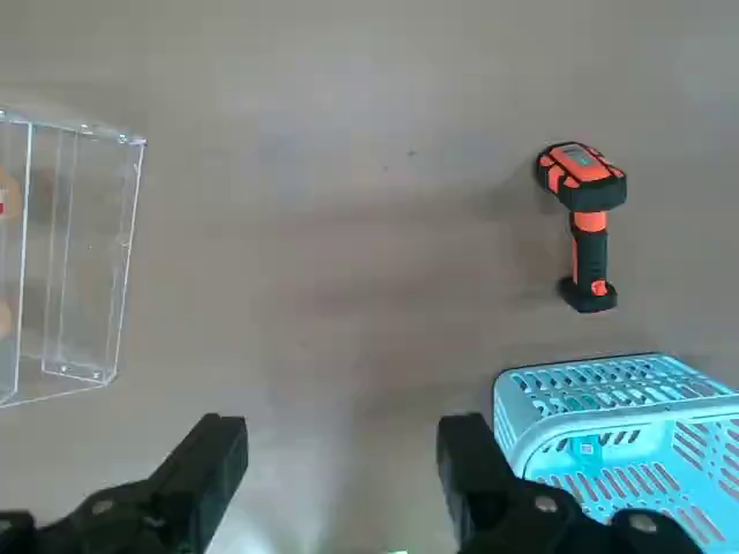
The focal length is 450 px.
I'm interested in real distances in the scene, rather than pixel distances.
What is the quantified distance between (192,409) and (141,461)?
4.54 inches

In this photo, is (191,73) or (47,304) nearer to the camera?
(191,73)

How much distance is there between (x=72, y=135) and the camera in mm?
500

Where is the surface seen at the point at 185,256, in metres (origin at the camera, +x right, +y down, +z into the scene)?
(-0.230, -0.031, 0.547)

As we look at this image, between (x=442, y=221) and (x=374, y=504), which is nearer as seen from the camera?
(x=442, y=221)

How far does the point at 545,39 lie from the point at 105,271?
0.587 meters

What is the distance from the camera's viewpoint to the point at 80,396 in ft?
1.947

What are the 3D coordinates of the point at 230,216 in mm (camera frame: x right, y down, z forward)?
(-171, -79, 536)

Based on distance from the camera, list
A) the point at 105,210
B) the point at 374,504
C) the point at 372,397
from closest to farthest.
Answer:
the point at 105,210 → the point at 372,397 → the point at 374,504

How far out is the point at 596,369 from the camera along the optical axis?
22.75 inches

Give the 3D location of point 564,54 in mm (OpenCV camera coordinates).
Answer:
(217, -258, 503)

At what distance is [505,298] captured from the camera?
1.921 feet

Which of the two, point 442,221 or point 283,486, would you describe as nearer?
point 442,221

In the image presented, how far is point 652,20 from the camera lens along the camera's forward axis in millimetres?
498

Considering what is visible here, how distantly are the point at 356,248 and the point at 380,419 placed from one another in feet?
0.814

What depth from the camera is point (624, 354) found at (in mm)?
620

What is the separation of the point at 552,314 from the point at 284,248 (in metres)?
0.362

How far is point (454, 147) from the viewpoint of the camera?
52.6cm

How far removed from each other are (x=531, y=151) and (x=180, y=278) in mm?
456

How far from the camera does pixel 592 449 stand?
612 mm

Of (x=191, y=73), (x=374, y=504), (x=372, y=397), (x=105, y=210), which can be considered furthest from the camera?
(x=374, y=504)

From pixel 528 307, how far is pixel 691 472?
32.4 cm

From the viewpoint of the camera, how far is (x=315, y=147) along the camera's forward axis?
0.518 metres
